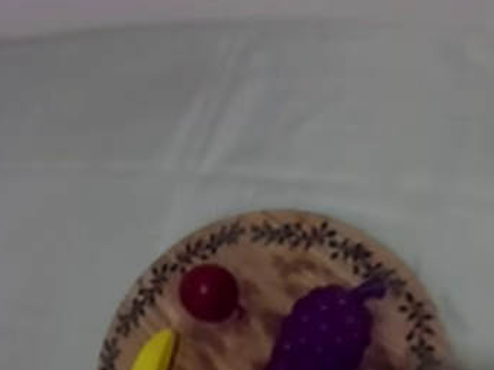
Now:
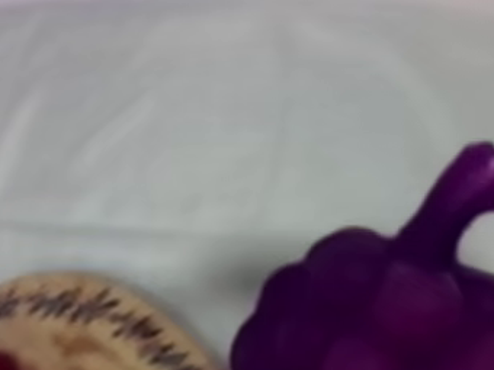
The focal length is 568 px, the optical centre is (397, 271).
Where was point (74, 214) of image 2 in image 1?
[296, 170]
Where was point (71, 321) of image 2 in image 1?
[293, 246]
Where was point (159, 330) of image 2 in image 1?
[369, 253]
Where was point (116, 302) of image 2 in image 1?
[334, 232]
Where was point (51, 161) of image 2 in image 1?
[274, 132]
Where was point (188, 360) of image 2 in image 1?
[394, 275]
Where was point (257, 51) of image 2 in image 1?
[443, 64]
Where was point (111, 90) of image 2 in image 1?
[325, 84]
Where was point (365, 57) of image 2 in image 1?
out of view
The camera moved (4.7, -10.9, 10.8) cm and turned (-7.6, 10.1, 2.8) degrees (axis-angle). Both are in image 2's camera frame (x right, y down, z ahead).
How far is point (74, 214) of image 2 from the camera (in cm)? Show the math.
Same point in image 1: (296, 170)
Lens distortion: too large to triangulate
Depth ≈ 35.4 cm
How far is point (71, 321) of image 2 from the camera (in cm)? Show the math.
Same point in image 1: (293, 246)
Lens distortion: too large to triangulate
Depth ≈ 33.1 cm
